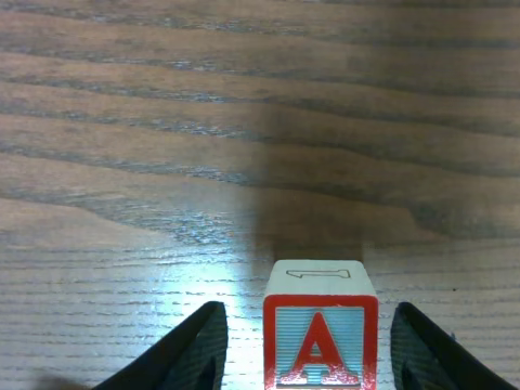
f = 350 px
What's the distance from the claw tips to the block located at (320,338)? The fingertips are 0.008 m from the block located at (320,338).
